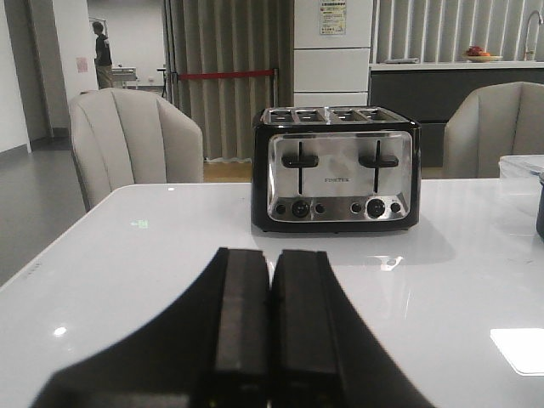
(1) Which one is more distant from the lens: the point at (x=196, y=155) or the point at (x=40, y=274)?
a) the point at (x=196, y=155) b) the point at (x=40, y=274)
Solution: a
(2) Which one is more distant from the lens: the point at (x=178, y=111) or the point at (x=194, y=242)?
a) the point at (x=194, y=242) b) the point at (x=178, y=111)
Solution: b
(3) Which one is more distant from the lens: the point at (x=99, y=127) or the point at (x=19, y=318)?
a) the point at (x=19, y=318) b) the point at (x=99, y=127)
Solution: b
